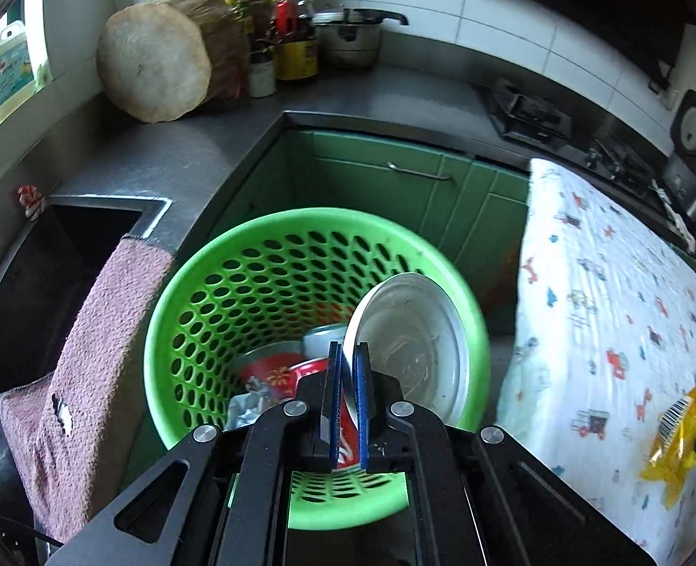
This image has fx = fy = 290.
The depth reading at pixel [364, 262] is 310 millimetres.
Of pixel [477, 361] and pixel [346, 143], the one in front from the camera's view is pixel [477, 361].
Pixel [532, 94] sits 609 millimetres from the camera.
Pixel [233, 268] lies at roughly 275 millimetres from the camera.
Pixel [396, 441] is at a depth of 70 millimetres.
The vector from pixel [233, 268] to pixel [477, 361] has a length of 236 millimetres.
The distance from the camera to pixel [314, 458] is 64 millimetres.
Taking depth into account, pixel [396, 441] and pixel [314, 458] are 22 millimetres apart.
